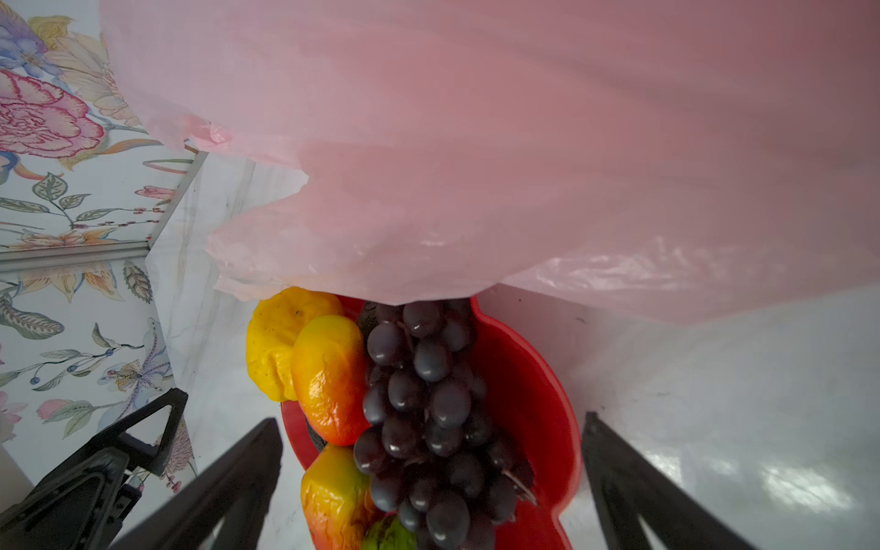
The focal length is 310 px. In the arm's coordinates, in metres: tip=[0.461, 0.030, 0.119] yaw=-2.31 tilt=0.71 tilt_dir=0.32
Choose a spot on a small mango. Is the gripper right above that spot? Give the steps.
Small mango: at (340, 510)
Where the gripper would land: (535, 330)
Offset right in the picture ≈ -0.072 m
Offset up in the picture ≈ -0.084 m
Picture right, in the arm's axes = (cos(yaw), sin(yaw)) = (cos(-2.31), sin(-2.31)) = (-0.674, -0.739)
Picture up, in the arm's axes = (-sin(yaw), cos(yaw)) = (0.739, -0.674)
Move = offset right × picture right + offset up × picture up = -0.072 × (-0.674, -0.739) + (-0.084) × (0.739, -0.674) = (-0.014, 0.110) m
Goal = tip + move = (0.461, 0.030) + (-0.014, 0.110) = (0.447, 0.140) m
Length of the move = √((-0.014)² + 0.110²) = 0.111 m
Lined up (within 0.02 m)? 0.111 ≥ 0.02, so no
